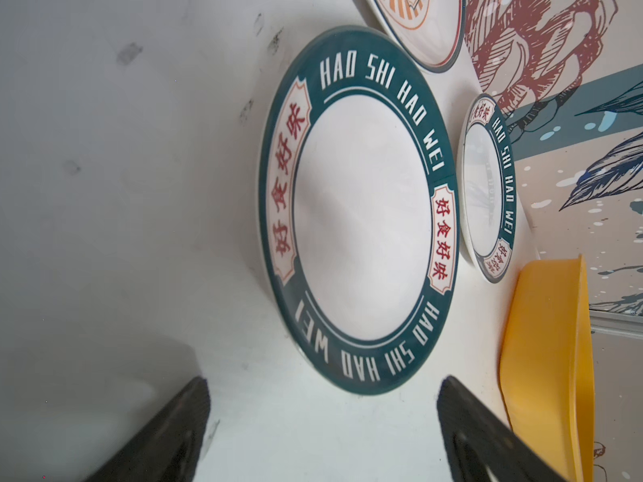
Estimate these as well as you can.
### What's the range from the camera to the point at 77,363? Reply in plain English.
Roughly 0.075 meters from the viewpoint.

### What's the range from the camera to the point at 129,331? Reply in plain English.
Roughly 0.083 meters from the viewpoint.

### What's the range from the camera to the point at 33,83? Reply in plain English.
Roughly 0.069 meters from the viewpoint.

### What's the range from the camera to the point at 72,138? Reply in plain English.
Roughly 0.074 meters from the viewpoint.

### What's the range from the camera to the point at 86,377? Reply in plain English.
Roughly 0.076 meters from the viewpoint.

